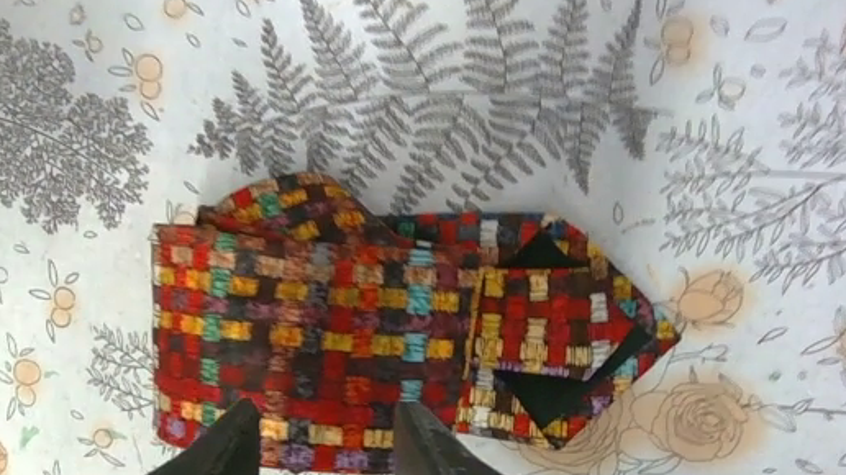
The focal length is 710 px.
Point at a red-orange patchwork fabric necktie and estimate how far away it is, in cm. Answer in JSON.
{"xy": [341, 313], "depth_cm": 19.5}
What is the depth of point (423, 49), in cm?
23.8
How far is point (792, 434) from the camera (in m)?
0.222
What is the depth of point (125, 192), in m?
0.272
